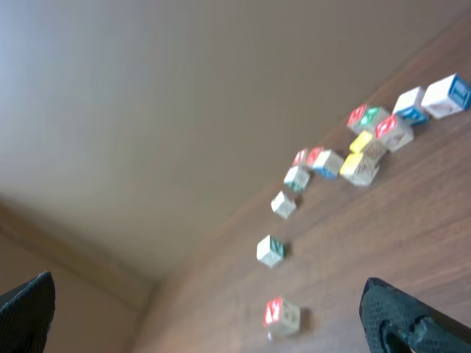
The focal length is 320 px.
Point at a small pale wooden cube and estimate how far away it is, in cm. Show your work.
Location: (394, 132)
Opposite edges: (382, 122), (405, 144)
Span in pixels = √((405 − 382)² + (144 − 122)²) = 32 px
True span ≈ 3.9 cm
Distance from the camera = focal length × true span / span in pixels = 320 × 3.9 / 32 = 39.0 cm
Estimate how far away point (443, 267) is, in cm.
26.0
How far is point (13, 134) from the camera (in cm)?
84.4
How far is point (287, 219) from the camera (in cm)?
54.8
